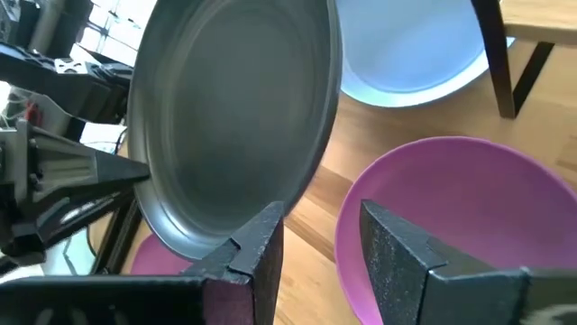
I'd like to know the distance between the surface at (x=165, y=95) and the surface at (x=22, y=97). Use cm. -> Measured point to point, the surface at (x=165, y=95) and the surface at (x=22, y=97) are 85.5 centimetres apart.
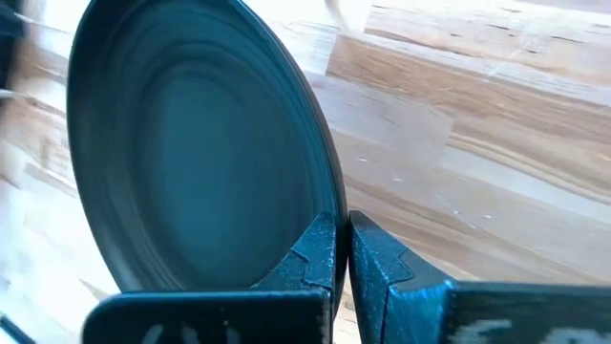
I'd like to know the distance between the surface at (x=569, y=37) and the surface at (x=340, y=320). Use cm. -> Measured point to point, the surface at (x=569, y=37) and the surface at (x=340, y=320) are 28.6 centimetres apart.
